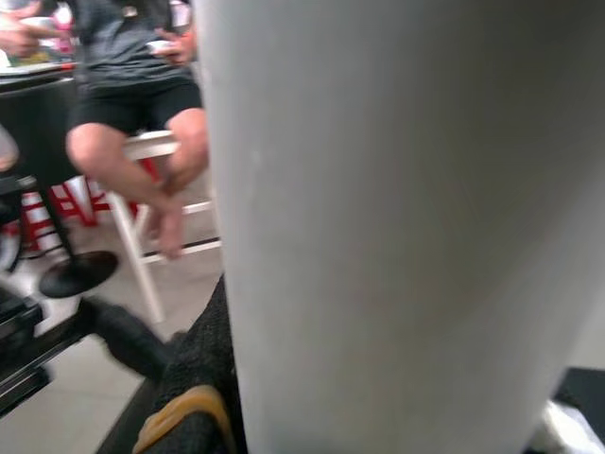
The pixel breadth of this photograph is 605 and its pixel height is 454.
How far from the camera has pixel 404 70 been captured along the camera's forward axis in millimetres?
38

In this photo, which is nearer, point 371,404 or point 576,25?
point 576,25

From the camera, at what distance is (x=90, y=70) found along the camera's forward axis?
1038 mm

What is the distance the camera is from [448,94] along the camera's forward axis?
3.8 centimetres

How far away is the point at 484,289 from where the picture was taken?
4.8 cm

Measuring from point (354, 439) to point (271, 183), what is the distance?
0.04 meters

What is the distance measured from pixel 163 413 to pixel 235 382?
0.041ft

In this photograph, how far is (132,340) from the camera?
17.1 centimetres

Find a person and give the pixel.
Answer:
(143,123)

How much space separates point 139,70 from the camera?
105.2 centimetres

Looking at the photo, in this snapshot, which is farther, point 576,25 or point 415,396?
point 415,396

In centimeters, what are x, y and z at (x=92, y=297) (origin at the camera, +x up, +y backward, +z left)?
(-3.5, -18.1, 10.1)

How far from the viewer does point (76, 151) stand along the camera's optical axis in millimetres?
990

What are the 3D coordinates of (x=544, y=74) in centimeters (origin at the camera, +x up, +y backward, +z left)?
(1.5, -3.7, -2.4)

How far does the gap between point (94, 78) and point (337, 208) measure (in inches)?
48.07

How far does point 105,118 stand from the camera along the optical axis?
3.383ft
